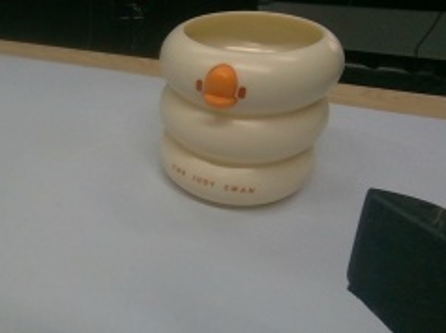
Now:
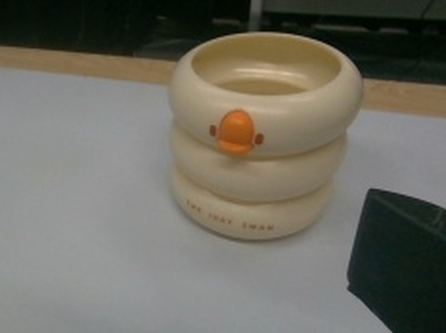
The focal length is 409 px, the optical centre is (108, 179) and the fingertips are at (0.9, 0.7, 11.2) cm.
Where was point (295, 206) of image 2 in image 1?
[277, 171]
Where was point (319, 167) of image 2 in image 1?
[300, 131]
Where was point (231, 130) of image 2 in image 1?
[216, 82]
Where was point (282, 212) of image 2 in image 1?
[264, 176]
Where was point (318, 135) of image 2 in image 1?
[300, 95]
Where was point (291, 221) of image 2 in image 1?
[273, 186]
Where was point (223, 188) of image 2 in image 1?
[207, 148]
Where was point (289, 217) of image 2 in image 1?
[271, 182]
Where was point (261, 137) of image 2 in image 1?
[244, 90]
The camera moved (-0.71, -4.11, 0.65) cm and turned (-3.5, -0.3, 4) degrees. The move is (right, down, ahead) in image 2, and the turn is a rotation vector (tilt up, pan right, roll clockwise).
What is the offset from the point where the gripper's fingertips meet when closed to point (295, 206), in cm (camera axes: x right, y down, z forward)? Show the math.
Match in image 1: (277, 171)
Lens distortion: small
Corrected for the turn = (277, 171) rotated by (3.5, 0.3, -4) degrees = (278, 134)
Disparity in y = 134 − 206 = -72 px
Pixels from centre = 134 − 179 = -45 px
Depth = (focal length × move down − pixels from centre × move ahead) / disparity = (409 × (-4.11) − (-45) × 0.65) / (-72) = (-1680.99 − (-29.25)) / (-72) = -1651.74 / (-72) = 22.9 cm
Right of the camera = (x − centre x) × depth / focal length = (295 − 108) × 22.9 / 409 = 10.5 cm
Down from the camera = (y − centre y) × depth / focal length = (206 − 179) × 22.9 / 409 = 1.5 cm
Offset = (right, down, depth) − fingertips = (10.5, 1.5, 22.9) − (0.9, 0.7, 11.2) = (9.6, 0.8, 11.7) cm
Is that point where the fingertips would close? no
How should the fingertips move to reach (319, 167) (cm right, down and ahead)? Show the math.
Match in image 1: (300, 131)
Lens distortion: small
Corrected for the turn = (300, 131) rotated by (3.5, 0.3, -4) degrees = (300, 92)
Disparity in y = 92 − 167 = -75 px
Pixels from centre = 92 − 179 = -87 px
Depth = (focal length × move down − pixels from centre × move ahead) / disparity = (409 × (-4.11) − (-87) × 0.65) / (-75) = (-1680.99 − (-56.55)) / (-75) = -1624.44 / (-75) = 21.7 cm
Right of the camera = (x − centre x) × depth / focal length = (319 − 108) × 21.7 / 409 = 11.2 cm
Down from the camera = (y − centre y) × depth / focal length = (167 − 179) × 21.7 / 409 = -0.6 cm
Offset = (right, down, depth) − fingertips = (11.2, -0.6, 21.7) − (0.9, 0.7, 11.2) = (10.3, -1.3, 10.5) cm
Is that point where the fingertips would close? no
